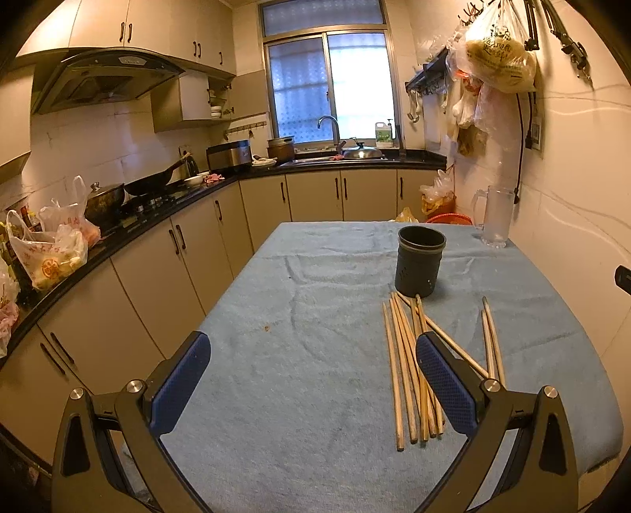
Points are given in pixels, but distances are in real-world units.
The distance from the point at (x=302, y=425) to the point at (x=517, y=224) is 0.89 m.
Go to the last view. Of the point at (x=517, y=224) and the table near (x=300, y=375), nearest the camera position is the table near (x=300, y=375).
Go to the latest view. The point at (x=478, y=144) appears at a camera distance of 0.82 m.
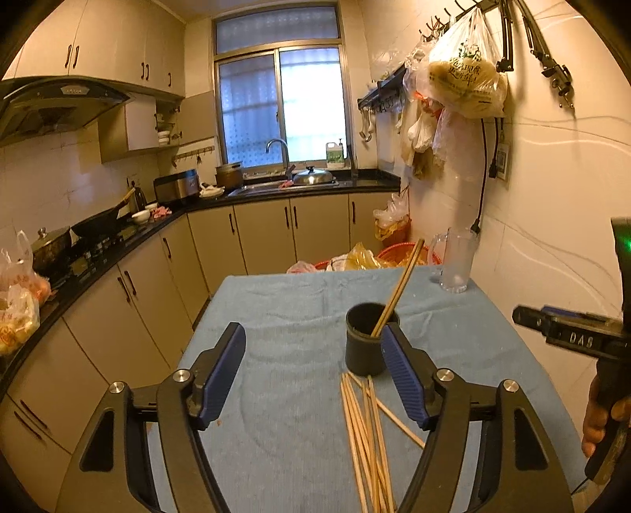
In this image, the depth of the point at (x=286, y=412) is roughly 0.31 m.
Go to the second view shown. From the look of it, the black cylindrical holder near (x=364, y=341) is 0.32 m from the camera.
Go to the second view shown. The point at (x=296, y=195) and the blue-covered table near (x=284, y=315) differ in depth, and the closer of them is the blue-covered table near (x=284, y=315).
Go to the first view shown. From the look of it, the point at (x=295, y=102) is 1.86 m from the camera.
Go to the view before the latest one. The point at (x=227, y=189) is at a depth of 1.48 m.
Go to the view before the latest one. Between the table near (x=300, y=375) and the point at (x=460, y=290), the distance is 0.32 m.
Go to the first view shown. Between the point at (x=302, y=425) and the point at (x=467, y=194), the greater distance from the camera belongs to the point at (x=467, y=194).
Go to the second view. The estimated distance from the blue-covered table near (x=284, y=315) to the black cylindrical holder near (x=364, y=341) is 0.24 m.
